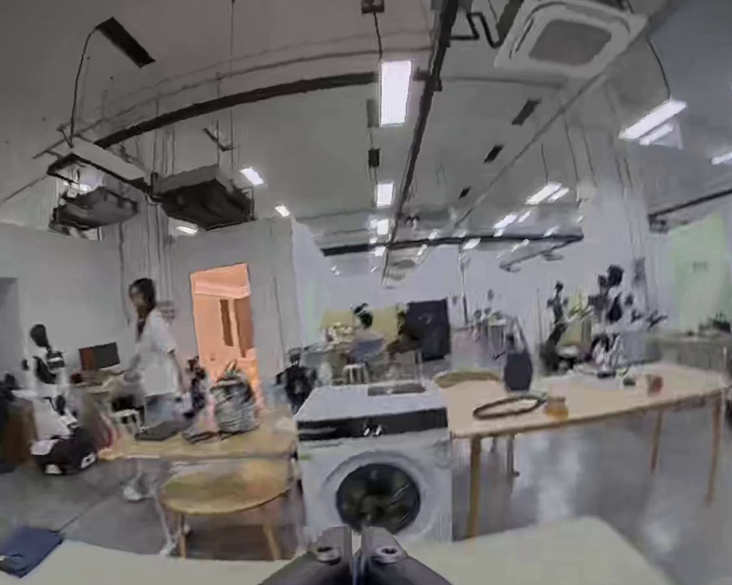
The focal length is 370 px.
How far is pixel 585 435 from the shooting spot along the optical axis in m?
2.914

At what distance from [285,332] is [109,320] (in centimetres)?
308.7

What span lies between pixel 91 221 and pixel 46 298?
161.0cm

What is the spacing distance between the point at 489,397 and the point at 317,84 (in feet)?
12.284

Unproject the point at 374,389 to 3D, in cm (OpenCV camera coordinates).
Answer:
(4.3, 45.7, 171.4)

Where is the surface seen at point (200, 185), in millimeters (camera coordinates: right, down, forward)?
(-2328, -1617, 4928)

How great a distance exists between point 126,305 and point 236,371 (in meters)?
5.286

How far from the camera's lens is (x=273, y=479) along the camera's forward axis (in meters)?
1.663

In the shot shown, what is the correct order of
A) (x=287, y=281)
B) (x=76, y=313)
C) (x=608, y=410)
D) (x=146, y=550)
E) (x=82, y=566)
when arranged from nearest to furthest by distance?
(x=82, y=566), (x=608, y=410), (x=146, y=550), (x=76, y=313), (x=287, y=281)

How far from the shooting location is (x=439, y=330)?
7.920 meters

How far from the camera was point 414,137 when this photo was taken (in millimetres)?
5181

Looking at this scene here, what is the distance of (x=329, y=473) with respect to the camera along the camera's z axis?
1285 mm

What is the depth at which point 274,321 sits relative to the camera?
6.269 m

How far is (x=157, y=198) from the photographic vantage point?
5.011m

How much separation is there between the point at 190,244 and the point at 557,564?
694.8 centimetres

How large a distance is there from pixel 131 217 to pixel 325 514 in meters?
6.097

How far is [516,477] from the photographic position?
239.3cm

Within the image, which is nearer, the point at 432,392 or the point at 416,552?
the point at 416,552

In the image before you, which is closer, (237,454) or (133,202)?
(237,454)

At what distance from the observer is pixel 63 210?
4470mm

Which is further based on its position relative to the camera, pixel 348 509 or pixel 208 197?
pixel 208 197

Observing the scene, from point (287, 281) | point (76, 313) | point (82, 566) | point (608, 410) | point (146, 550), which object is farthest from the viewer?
point (287, 281)

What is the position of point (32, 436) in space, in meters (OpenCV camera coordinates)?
(-4.297, 1.583, 3.205)
